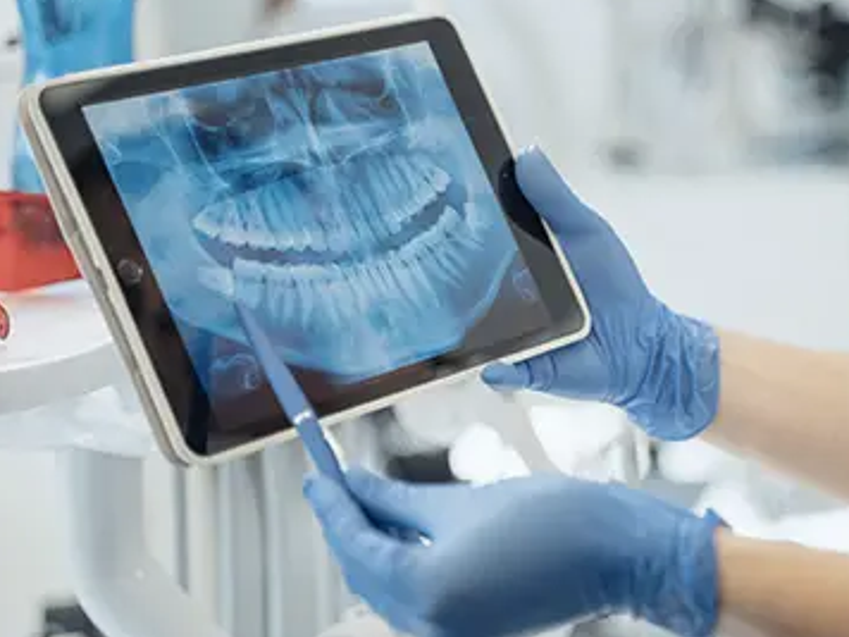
### Width of the tablet greater than 10cm? Answer yes or no.
Yes

### what is distance of the tablet to the camera
Answer in centimeters. Digits only.
96.9

### If I'm looking through this camera, how far away is the blue latex glove seen at x=621, y=325 (centimeters)? Digits only.
111.2

### Determine the distance from the blue latex glove seen at x=621, y=325 to the tablet seen at x=299, y=225. Answer in centimeters. Digits only.
21.4

